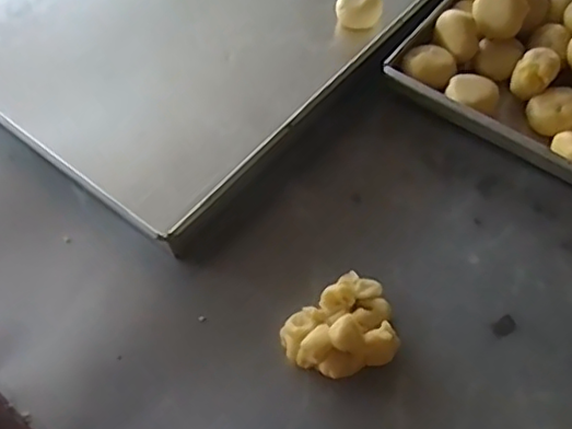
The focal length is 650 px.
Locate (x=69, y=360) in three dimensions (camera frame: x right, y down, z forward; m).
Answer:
(-0.136, 0.092, 0.416)

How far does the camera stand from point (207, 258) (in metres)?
0.455

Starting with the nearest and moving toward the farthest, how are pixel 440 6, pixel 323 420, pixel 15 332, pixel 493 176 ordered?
pixel 323 420
pixel 15 332
pixel 493 176
pixel 440 6

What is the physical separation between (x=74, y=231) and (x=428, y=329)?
25.9cm

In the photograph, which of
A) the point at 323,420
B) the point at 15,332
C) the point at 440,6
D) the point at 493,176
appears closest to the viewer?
the point at 323,420

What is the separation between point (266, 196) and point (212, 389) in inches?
5.71

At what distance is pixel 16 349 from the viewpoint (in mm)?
425

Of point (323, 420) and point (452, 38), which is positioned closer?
point (323, 420)

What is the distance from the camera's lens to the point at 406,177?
483mm

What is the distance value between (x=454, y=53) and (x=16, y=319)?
1.246 feet

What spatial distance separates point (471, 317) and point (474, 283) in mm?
25

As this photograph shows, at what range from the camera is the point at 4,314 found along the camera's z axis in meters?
0.441

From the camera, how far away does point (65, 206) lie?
0.490 m

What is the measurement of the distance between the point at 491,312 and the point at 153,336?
222mm

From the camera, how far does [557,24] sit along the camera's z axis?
0.522 m

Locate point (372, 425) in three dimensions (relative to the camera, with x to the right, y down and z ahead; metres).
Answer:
(0.052, 0.127, 0.387)

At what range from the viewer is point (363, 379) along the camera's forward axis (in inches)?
15.86

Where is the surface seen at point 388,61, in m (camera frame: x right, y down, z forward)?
(0.081, -0.120, 0.517)

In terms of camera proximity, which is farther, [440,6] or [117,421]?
[440,6]

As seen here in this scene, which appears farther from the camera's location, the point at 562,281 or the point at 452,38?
the point at 452,38

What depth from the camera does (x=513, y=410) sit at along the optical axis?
38.9 cm

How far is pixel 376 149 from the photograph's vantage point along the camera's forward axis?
1.618 ft

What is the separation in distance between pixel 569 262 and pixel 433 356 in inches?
4.75
